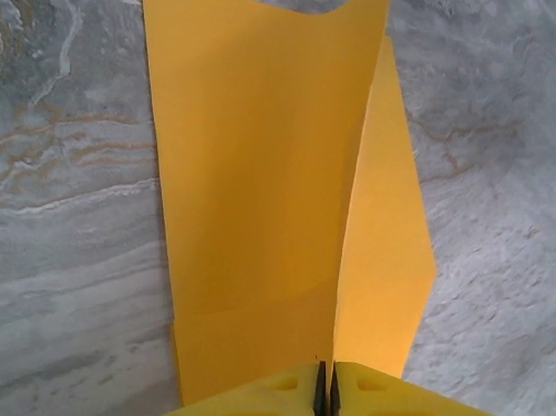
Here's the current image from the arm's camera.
If the gripper were to line up with the paper @ x=260, y=86, would it shift left or right? Return JSON.
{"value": "left"}
By how much should the gripper move forward to bring its tips level with the paper @ x=260, y=86? [cm] Return JSON.
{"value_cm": 7.0}
you need to point at the paper @ x=260, y=86 - up or down in your camera picture? Return JSON.
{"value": "up"}
